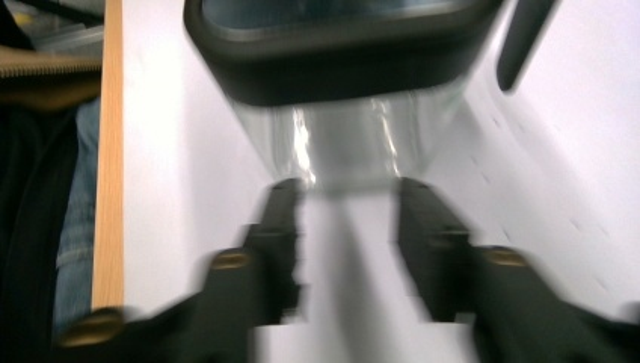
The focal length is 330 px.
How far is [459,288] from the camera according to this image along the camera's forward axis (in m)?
0.074

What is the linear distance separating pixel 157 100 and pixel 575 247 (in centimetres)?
20.7

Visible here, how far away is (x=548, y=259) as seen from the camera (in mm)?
127

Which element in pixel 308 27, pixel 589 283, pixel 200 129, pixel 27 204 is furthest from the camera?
pixel 27 204

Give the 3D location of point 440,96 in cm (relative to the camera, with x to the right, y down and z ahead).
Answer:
(6.0, -4.2, 16.2)

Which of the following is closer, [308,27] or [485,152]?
[308,27]

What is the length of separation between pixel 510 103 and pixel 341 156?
0.278ft

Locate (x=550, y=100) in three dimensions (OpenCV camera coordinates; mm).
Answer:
(109, -38, 154)

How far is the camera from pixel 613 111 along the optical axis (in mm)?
149

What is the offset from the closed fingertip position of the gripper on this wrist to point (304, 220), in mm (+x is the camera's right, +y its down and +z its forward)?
(-15, 10, 31)

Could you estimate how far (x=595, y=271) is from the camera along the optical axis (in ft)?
0.405

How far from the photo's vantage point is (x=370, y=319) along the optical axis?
0.125 m

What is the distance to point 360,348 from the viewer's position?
0.398 feet

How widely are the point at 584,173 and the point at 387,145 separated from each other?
84 mm

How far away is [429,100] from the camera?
162 mm

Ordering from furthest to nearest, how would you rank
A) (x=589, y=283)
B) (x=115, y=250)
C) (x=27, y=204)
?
(x=27, y=204) > (x=115, y=250) > (x=589, y=283)

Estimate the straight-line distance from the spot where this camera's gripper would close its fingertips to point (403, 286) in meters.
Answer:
0.045

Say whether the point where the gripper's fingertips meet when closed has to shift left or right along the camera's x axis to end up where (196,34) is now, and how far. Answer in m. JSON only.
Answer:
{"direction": "left", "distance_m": 0.036}

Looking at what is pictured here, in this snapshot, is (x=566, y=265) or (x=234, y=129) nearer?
(x=566, y=265)

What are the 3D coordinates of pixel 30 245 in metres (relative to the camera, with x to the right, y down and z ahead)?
(-0.169, 0.038, 0.191)

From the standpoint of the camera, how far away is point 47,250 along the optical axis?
0.192 meters

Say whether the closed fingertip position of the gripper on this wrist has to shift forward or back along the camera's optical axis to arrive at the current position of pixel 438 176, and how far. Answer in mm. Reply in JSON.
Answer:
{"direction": "forward", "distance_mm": 33}

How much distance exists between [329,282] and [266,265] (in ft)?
0.215

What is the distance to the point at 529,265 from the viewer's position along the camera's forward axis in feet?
0.216

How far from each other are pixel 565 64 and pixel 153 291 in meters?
0.219

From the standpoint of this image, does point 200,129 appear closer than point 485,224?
No

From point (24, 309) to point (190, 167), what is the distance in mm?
126
